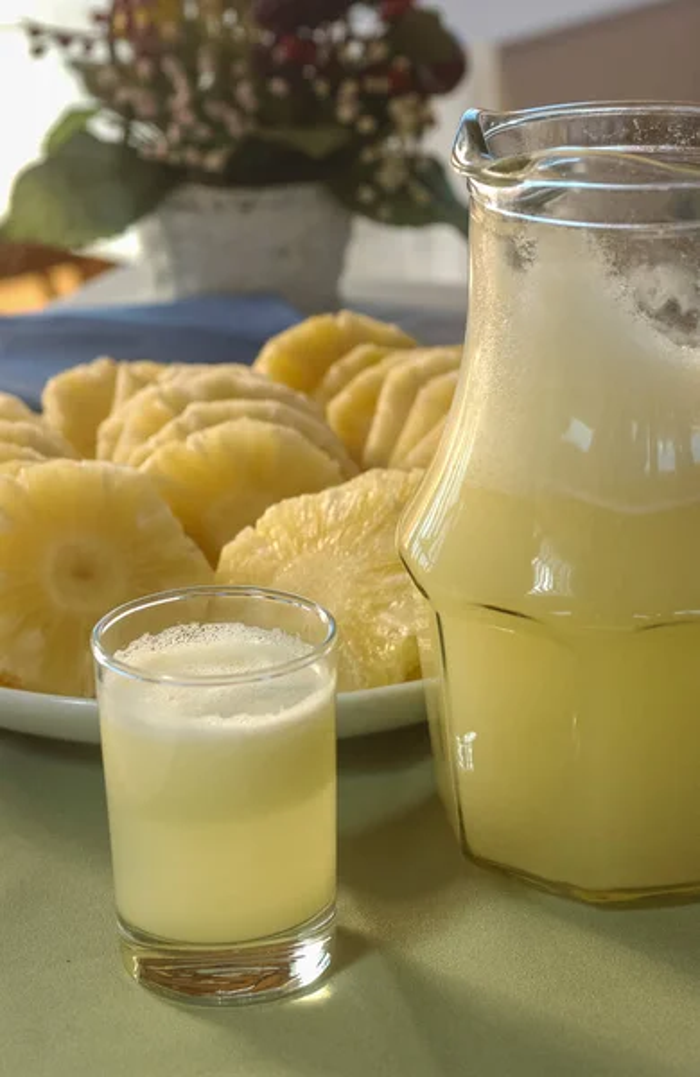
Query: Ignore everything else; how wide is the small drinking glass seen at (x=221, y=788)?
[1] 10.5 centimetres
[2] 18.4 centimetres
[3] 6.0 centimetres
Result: 3
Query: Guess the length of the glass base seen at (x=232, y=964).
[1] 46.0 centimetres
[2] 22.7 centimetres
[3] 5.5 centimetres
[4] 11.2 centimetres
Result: 3
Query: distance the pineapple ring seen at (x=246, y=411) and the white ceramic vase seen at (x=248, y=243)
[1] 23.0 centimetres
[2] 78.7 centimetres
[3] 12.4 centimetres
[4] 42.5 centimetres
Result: 4
